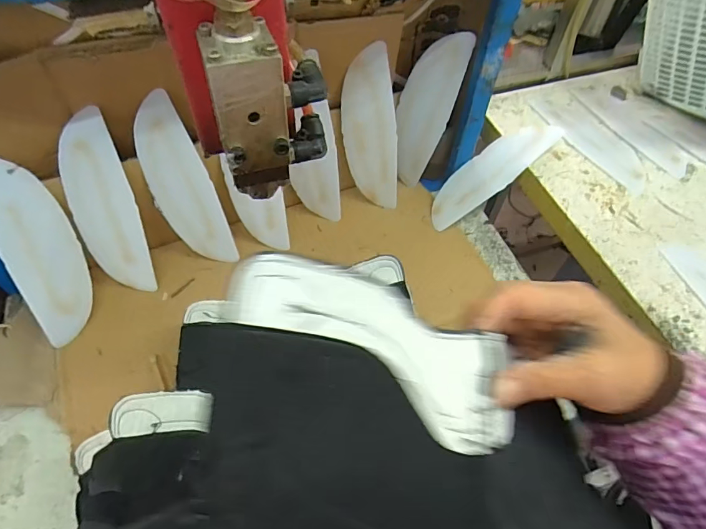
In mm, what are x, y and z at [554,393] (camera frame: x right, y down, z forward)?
(107, 69, 235)

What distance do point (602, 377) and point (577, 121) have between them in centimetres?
58.3

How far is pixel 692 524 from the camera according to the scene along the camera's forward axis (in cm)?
26.2

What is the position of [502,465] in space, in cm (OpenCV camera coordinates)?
(7.5, 10.1, 22.1)

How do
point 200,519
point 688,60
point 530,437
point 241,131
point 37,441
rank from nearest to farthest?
point 200,519, point 241,131, point 530,437, point 37,441, point 688,60

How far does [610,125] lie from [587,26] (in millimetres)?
255

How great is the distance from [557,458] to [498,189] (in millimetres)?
432

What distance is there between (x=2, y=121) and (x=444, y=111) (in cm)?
52.0

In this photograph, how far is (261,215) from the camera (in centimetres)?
59.7

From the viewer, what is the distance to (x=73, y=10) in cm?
37.5

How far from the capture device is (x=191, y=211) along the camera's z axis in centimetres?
57.5

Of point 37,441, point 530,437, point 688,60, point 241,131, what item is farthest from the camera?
point 688,60

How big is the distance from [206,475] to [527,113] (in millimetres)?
701

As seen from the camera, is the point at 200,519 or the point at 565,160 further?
the point at 565,160

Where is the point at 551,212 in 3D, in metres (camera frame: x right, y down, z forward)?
(0.269, -0.071, 0.600)

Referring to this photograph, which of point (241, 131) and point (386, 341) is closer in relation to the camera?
point (386, 341)

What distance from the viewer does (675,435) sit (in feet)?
0.799

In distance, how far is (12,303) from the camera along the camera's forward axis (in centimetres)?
54.9

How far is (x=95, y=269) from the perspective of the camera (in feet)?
1.797

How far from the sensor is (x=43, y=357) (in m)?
0.526

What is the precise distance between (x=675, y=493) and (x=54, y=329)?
0.600m

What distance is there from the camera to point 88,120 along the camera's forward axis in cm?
49.4

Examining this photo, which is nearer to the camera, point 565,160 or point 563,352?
point 563,352
